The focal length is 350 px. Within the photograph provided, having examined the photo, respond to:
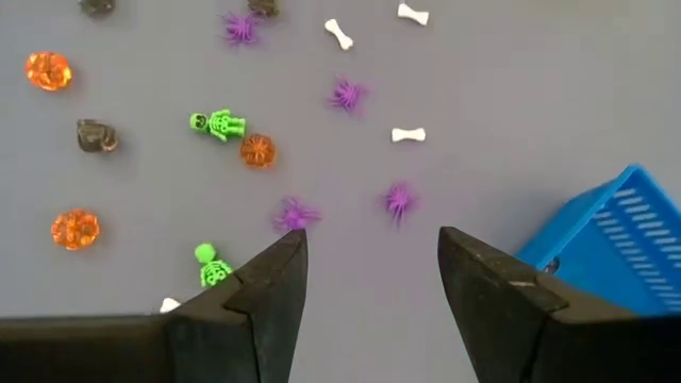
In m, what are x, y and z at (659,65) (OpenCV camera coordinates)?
(0.291, -0.116, 0.311)

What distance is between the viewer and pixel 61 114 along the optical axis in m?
0.220

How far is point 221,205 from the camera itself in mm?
228

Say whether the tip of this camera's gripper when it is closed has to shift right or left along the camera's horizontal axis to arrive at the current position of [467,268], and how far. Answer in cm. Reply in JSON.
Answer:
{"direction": "right", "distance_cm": 2.1}

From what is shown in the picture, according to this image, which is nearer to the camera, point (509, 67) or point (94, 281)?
point (94, 281)

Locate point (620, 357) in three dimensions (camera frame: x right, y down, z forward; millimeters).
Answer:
(37, 22, 45)

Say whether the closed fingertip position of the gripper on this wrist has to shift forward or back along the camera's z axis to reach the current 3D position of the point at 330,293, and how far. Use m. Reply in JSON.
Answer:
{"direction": "forward", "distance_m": 0.121}

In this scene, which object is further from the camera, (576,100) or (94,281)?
(576,100)

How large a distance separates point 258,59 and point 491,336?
0.234 metres

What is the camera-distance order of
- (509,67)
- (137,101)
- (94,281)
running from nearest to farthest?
(94,281) < (137,101) < (509,67)

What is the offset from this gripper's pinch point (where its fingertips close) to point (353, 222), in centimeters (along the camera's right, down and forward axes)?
(-0.1, 0.3, 13.2)

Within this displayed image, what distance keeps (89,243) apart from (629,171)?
340mm

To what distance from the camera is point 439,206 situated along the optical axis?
0.254 m

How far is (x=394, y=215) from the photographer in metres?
0.247

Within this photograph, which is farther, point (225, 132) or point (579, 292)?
point (225, 132)

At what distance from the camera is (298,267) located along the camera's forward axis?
0.292 feet

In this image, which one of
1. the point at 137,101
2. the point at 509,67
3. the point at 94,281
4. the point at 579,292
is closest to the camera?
the point at 579,292

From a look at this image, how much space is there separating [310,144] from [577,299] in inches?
7.90

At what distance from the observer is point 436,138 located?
26.2 cm

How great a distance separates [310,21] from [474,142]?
0.155m

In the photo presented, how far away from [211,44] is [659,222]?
1.091 feet

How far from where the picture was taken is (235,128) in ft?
0.750

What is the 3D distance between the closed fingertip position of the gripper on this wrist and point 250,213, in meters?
0.139

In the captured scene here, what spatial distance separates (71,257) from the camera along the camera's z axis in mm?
207

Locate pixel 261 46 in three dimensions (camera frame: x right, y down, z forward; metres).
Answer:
(-0.057, -0.106, 0.250)

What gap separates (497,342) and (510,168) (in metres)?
0.225

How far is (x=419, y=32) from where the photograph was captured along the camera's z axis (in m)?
0.274
